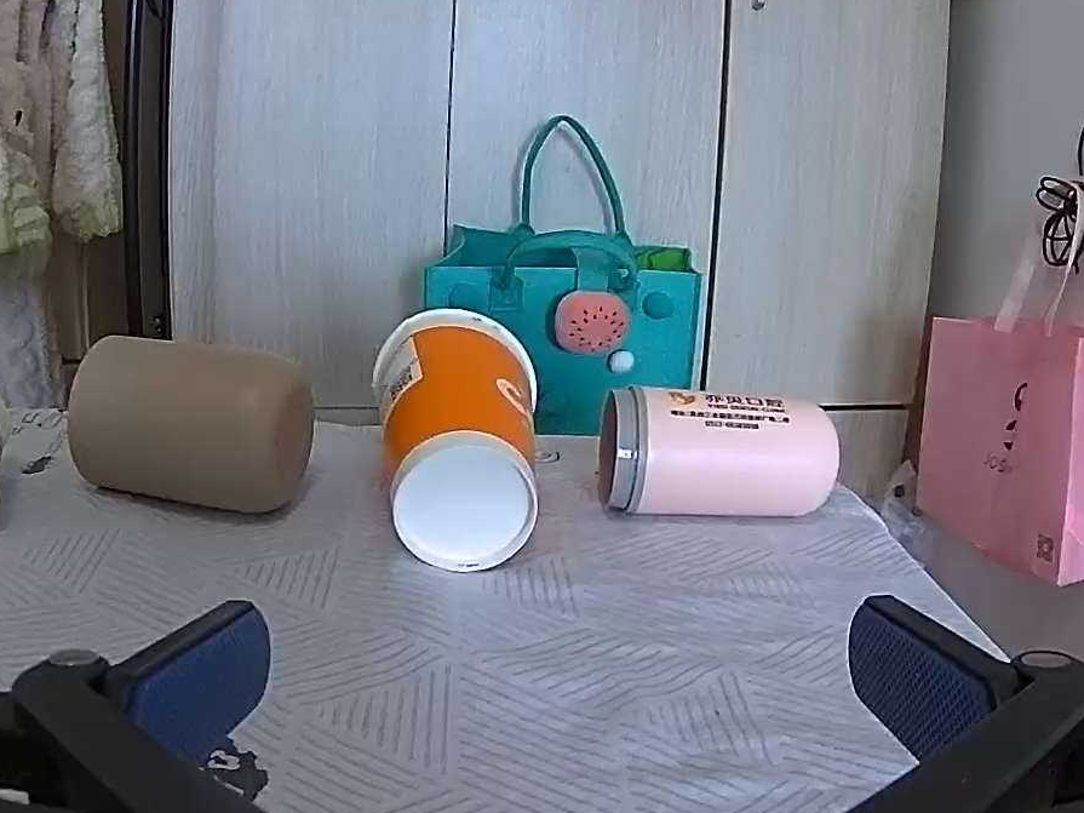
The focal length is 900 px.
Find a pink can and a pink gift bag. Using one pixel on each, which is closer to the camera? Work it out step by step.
Pink can: pixel (676, 453), depth ≈ 40.9 cm
Pink gift bag: pixel (1019, 404), depth ≈ 91.6 cm
Comparison: 40.9 < 91.6
Closer: pink can
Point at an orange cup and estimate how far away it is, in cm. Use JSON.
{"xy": [454, 382], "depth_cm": 39.9}
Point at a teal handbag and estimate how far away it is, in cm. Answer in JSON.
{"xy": [602, 310], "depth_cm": 92.1}
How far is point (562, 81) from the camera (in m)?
1.060
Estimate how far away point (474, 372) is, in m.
0.412
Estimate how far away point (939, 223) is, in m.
1.222
